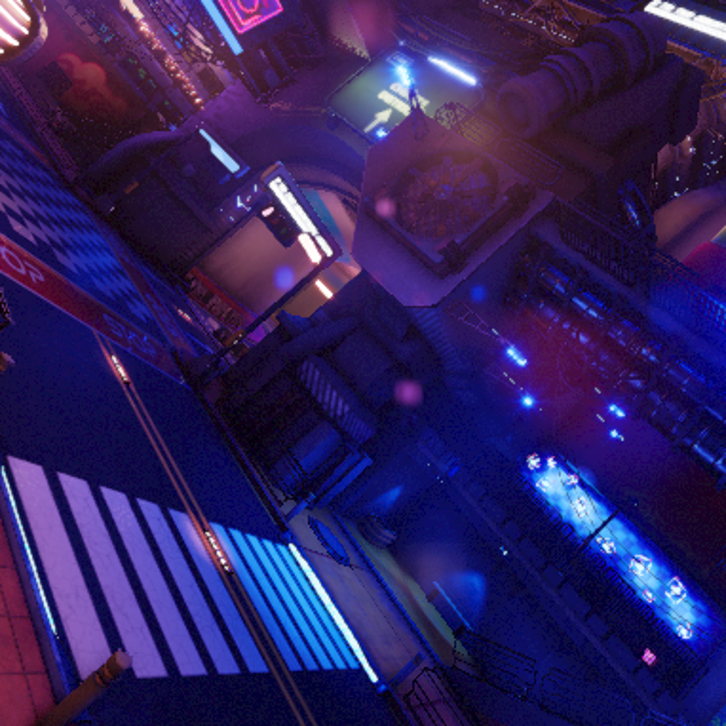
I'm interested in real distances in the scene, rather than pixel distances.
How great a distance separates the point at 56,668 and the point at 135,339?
14666 mm

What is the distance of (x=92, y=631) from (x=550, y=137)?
25.1m

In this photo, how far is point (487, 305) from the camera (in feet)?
70.6

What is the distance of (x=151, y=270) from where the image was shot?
33.2 m

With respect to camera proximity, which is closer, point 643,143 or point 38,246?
point 38,246

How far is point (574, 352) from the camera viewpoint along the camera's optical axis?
20.2 metres

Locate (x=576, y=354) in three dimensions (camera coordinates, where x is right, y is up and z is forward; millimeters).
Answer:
(7193, 378, 20150)

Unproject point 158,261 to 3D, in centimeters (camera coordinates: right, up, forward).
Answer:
(-1193, 617, 3589)

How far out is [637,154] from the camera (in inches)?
1101

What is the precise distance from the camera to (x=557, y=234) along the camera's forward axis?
19.3 metres

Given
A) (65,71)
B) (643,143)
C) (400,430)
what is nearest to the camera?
(400,430)

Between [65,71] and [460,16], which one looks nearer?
[460,16]

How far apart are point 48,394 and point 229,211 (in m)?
26.5

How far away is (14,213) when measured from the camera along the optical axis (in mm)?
19698

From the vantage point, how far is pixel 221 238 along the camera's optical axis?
37.9m

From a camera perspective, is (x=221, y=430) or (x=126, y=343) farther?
(x=221, y=430)

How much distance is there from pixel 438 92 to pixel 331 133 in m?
6.13

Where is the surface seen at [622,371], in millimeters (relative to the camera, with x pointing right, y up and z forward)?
(8241, -185, 19030)

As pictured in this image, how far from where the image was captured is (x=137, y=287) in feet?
89.2

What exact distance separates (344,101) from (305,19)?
17.8 feet

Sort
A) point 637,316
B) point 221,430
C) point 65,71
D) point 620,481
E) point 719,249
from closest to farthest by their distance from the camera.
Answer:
point 637,316 < point 221,430 < point 620,481 < point 719,249 < point 65,71

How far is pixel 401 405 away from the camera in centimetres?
2729

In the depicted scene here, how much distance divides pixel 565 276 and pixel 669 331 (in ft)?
13.1
